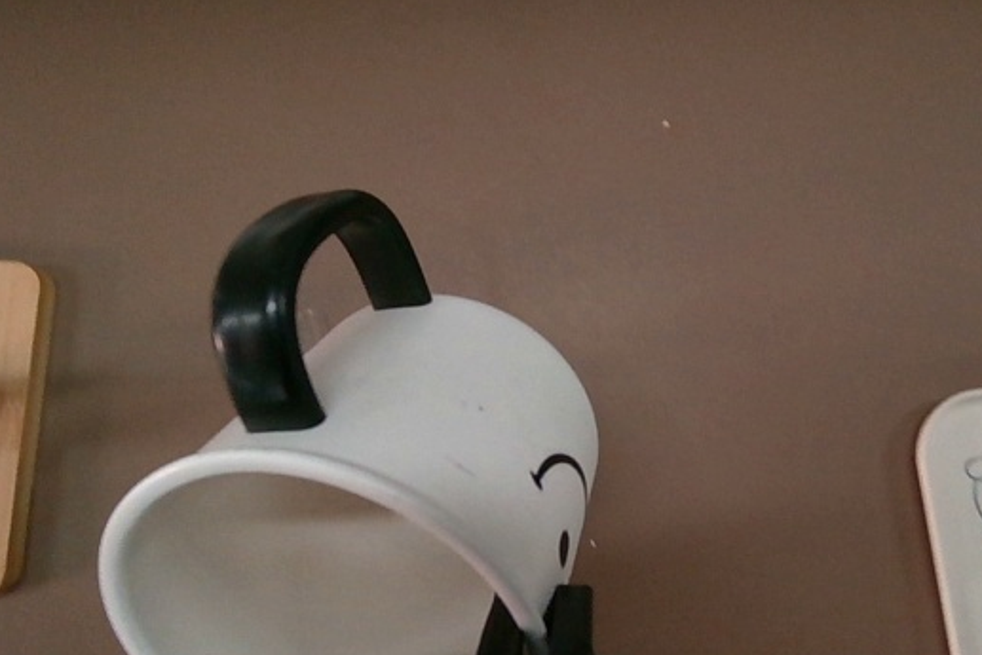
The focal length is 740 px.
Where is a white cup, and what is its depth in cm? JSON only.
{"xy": [333, 545], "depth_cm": 19.4}
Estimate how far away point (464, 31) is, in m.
0.386
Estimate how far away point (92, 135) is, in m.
0.367
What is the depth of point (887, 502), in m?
0.372
